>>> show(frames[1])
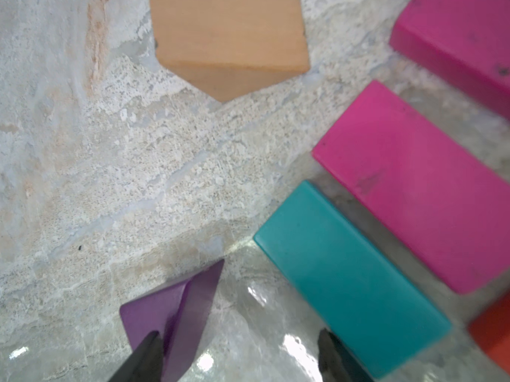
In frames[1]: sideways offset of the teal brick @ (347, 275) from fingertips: right by 3.4 centimeters
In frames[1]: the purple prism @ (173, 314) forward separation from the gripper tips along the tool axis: 0.5 centimeters
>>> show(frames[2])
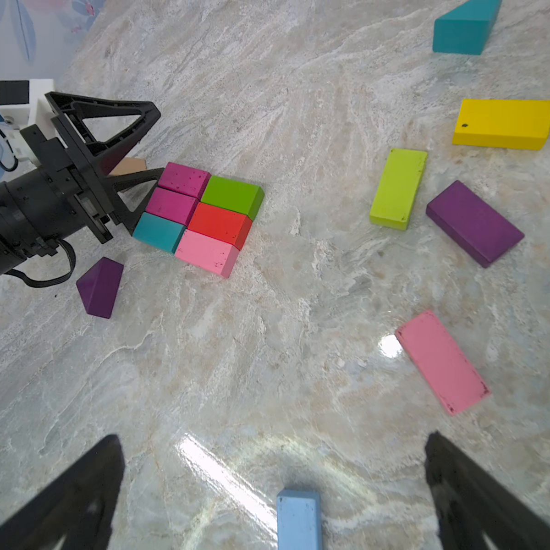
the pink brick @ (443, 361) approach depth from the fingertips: 9.9 centimeters
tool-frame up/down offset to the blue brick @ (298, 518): down by 14.3 centimeters
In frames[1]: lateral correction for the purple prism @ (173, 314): left
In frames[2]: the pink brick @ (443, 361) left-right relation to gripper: right
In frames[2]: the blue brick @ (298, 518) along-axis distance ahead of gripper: 5.6 centimeters
